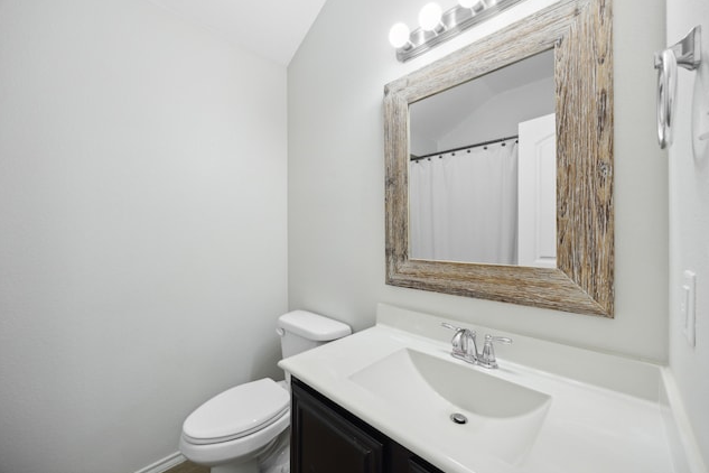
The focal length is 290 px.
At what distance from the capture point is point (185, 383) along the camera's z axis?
1499 mm

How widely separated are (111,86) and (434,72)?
1.40 meters

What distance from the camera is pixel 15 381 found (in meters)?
1.09

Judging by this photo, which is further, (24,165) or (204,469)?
(204,469)

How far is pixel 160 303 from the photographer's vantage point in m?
1.41

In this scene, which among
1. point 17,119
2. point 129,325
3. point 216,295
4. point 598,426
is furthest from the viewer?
point 216,295

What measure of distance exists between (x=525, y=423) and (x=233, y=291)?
148cm

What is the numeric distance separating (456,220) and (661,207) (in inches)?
21.2

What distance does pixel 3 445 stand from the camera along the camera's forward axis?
42.2 inches

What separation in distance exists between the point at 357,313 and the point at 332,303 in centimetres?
19

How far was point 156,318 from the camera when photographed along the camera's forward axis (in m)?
1.40

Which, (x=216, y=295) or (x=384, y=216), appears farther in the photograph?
(x=216, y=295)

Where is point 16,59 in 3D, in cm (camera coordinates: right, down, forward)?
(-127, -66, 107)

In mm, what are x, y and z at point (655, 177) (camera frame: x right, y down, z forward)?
(752, -147, 714)

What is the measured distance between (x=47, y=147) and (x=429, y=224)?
1.56 m

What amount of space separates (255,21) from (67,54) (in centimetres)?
88

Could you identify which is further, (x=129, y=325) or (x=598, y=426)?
(x=129, y=325)

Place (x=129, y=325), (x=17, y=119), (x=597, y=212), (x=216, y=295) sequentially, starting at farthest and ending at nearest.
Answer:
(x=216, y=295)
(x=129, y=325)
(x=17, y=119)
(x=597, y=212)

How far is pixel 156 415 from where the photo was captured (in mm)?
1412

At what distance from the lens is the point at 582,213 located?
2.64 ft

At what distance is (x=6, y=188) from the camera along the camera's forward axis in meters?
1.05

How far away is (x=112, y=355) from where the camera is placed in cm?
128

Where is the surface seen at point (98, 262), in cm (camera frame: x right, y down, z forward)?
(-112, 11, 124)
